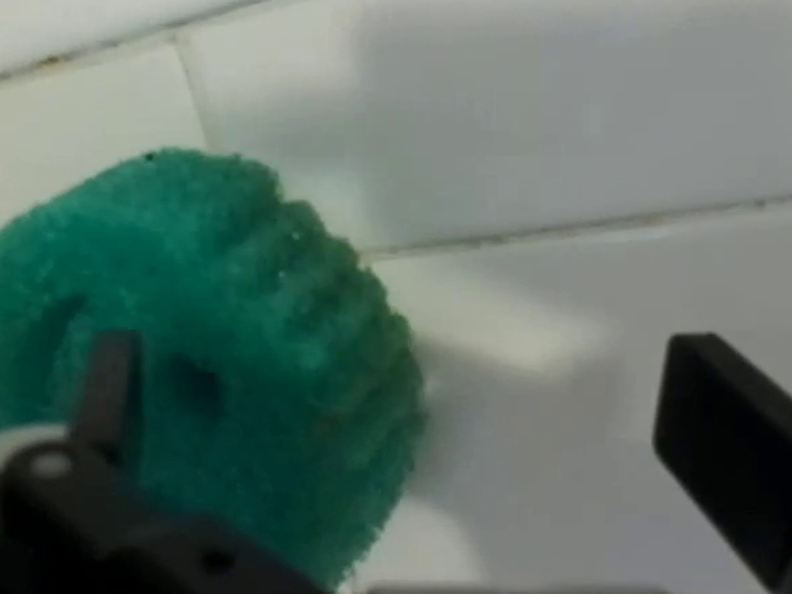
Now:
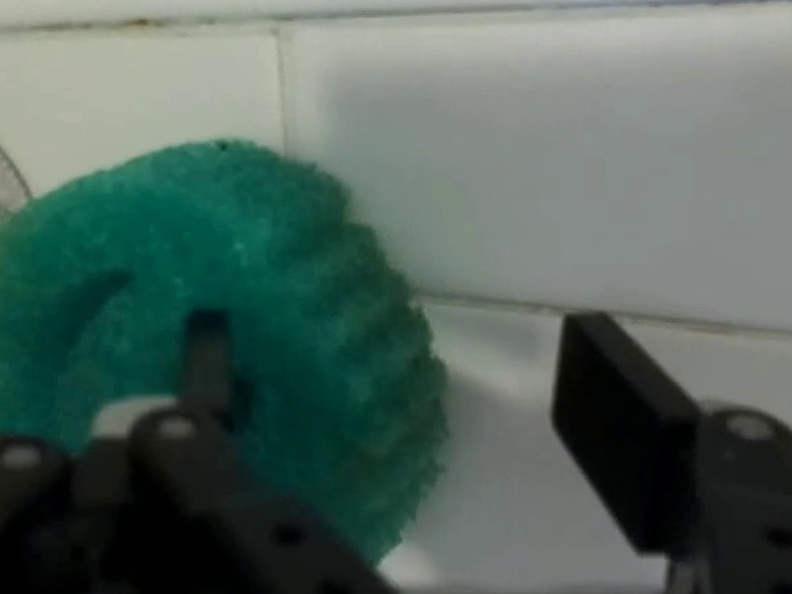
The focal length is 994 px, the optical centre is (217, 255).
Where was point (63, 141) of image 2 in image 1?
[10, 189]
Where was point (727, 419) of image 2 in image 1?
on the gripper
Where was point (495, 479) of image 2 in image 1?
[481, 413]
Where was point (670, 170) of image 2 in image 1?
[560, 81]
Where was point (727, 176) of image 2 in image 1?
[613, 74]
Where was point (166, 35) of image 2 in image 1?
[78, 68]
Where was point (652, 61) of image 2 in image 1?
out of view
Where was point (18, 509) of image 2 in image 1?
on the gripper
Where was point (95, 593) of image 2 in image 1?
on the gripper
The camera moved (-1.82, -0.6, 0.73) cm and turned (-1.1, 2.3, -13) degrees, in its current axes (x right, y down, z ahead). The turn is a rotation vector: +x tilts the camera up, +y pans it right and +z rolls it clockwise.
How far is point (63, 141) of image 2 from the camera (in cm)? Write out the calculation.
Match in image 1: (10, 189)
Lens distortion: small
With the camera's turn undone = (10, 189) rotated by (1.1, -2.3, 13) degrees = (-9, 119)
Disparity in x = -9 - 63 = -72 px
Pixels from centre = -9 - 217 = -226 px
Depth = (focal length · move right - pixels from centre · move ahead) / disparity = (994 · (-1.82) - (-226) · 0.73) / (-72) = (-1809.08 - (-164.98)) / (-72) = -1644.1 / (-72) = 22.8 cm
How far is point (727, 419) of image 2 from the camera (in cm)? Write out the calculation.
Match in image 1: it moves with the camera, so can't triangulate
Estimated depth ≈ 12.5 cm
